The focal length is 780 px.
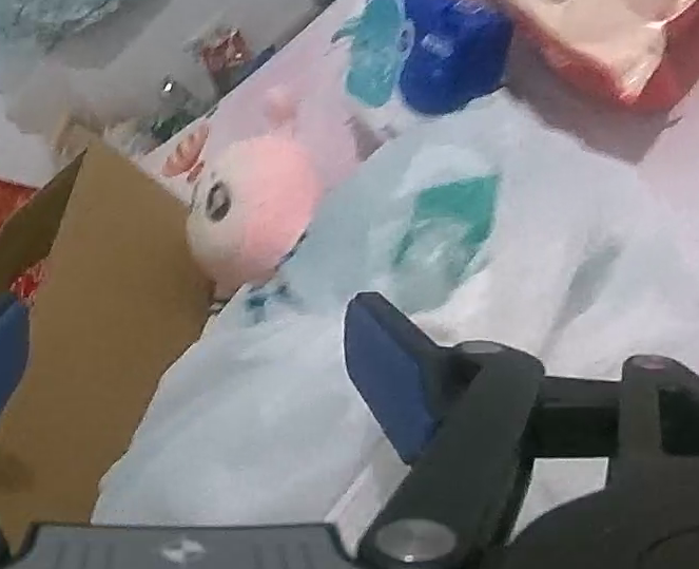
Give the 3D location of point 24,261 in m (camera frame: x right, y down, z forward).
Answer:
(-0.213, -0.012, 0.492)

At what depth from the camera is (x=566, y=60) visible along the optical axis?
1.006 feet

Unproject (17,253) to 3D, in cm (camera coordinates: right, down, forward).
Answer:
(-21.7, -1.7, 48.8)

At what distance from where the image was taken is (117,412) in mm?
336

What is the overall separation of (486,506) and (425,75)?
0.313m

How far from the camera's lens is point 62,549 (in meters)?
0.060

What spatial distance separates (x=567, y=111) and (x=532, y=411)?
0.274m

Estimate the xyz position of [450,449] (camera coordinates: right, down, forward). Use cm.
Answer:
(1.1, 1.7, 8.0)

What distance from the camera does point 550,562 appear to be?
6.3 centimetres

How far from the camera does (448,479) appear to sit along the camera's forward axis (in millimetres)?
75

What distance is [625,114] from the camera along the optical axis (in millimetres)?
308

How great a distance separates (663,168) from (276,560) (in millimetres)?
260

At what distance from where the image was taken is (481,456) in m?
0.078

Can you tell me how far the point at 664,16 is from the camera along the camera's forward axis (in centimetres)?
27.3

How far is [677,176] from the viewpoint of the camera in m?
0.275
